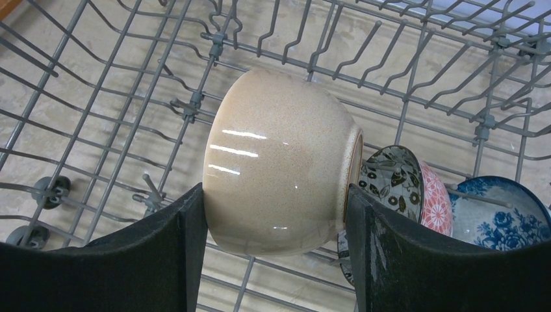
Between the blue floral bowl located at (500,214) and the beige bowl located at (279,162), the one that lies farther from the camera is the blue floral bowl.
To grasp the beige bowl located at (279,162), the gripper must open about 0.067 meters.
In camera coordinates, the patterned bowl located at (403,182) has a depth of 0.261 meters.
